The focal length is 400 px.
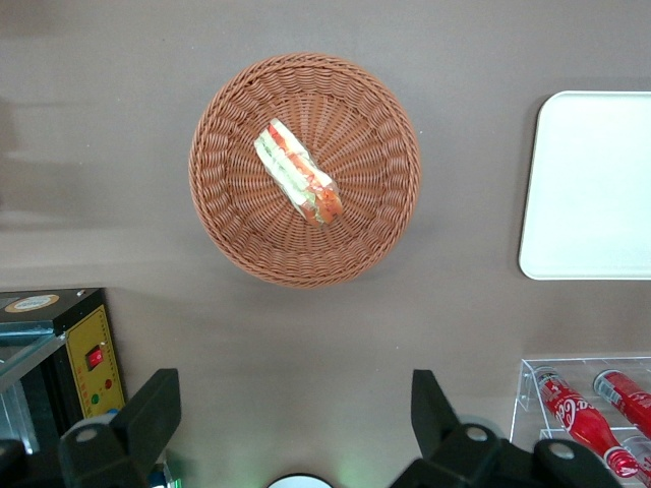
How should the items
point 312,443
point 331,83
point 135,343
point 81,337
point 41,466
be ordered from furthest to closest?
1. point 312,443
2. point 135,343
3. point 81,337
4. point 331,83
5. point 41,466

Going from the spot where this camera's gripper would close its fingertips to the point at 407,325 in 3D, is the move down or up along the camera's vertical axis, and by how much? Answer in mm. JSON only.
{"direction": "down", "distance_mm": 68}

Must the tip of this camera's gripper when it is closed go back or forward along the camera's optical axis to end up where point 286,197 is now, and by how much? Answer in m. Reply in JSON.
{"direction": "forward", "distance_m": 0.390}

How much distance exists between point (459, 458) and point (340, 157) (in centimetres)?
47.9

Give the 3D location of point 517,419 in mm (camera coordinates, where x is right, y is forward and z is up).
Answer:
(322, 667, -290)

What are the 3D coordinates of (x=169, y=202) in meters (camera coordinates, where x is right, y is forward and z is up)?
(-0.228, 0.563, 0.067)

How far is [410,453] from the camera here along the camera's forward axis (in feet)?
2.255

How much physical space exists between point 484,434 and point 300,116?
19.13 inches

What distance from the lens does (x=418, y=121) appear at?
1.762 feet

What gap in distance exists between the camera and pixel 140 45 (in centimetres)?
50.8

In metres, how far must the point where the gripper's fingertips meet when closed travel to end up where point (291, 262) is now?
0.400

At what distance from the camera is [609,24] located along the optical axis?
50.7cm

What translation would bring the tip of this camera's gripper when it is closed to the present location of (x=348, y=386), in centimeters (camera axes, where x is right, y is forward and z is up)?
(4.5, 48.6, -17.4)

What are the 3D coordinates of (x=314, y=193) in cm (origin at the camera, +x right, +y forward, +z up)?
(-1.5, 43.0, 6.1)

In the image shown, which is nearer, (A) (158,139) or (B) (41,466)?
(B) (41,466)

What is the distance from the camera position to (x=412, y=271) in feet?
1.956

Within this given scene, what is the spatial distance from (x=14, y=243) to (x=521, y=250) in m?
0.748

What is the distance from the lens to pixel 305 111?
1.718 feet

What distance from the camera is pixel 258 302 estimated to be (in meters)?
0.607

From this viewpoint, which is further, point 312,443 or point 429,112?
point 312,443

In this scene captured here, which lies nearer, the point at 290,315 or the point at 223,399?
the point at 290,315

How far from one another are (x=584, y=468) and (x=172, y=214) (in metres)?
0.564

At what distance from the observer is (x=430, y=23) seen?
0.505 m

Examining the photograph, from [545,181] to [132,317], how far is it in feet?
2.127

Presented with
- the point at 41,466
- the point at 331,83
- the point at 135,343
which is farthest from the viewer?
the point at 135,343

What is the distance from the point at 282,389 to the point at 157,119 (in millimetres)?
453

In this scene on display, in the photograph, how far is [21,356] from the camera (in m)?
0.435
